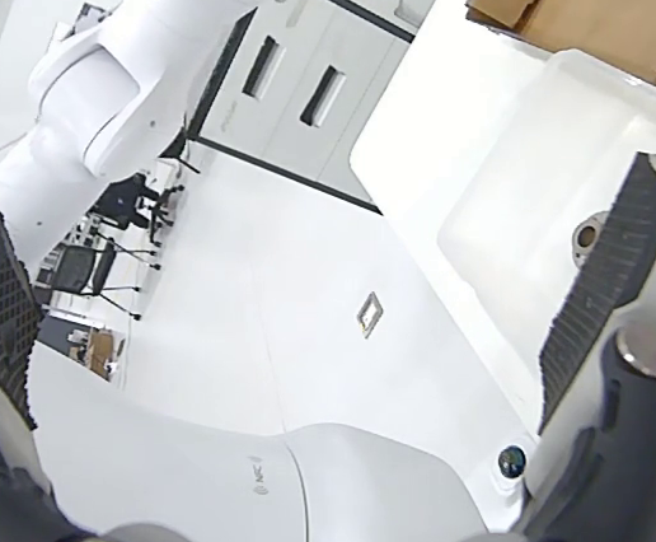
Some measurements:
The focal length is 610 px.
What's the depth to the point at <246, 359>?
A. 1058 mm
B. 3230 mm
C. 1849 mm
B. 3230 mm
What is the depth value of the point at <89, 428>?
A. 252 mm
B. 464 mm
B. 464 mm
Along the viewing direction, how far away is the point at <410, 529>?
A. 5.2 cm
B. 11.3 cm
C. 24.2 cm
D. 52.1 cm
D. 52.1 cm
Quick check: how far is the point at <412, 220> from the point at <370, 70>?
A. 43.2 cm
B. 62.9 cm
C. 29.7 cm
A. 43.2 cm
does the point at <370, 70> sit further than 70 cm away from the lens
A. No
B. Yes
B. Yes
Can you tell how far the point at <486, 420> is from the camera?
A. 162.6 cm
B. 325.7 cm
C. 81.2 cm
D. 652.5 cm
A. 162.6 cm
